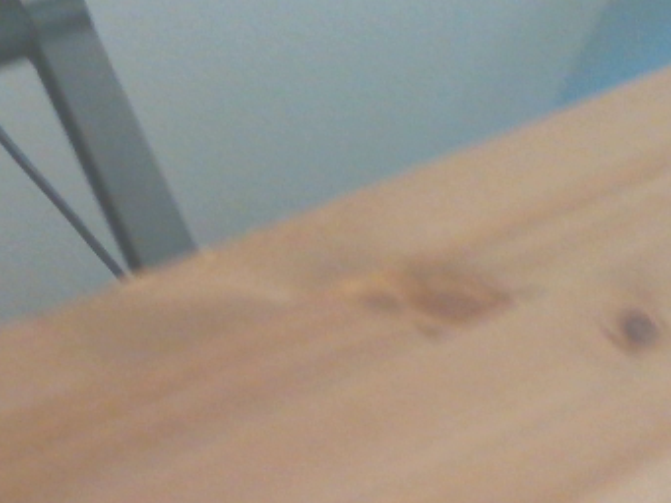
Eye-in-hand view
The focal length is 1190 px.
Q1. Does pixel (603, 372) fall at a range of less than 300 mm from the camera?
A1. no

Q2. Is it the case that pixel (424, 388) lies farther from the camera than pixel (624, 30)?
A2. no

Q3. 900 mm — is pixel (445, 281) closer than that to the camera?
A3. yes

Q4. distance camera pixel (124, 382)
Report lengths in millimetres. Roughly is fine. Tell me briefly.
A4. 392 mm, roughly.

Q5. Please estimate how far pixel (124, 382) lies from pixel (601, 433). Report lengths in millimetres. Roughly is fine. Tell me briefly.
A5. Around 155 mm, point to point.

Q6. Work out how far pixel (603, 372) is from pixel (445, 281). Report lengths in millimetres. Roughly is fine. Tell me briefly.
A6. They're about 67 mm apart.

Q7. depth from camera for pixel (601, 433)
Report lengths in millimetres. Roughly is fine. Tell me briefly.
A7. It's 376 mm away.

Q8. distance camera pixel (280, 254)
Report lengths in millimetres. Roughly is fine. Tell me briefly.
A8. 448 mm, roughly.

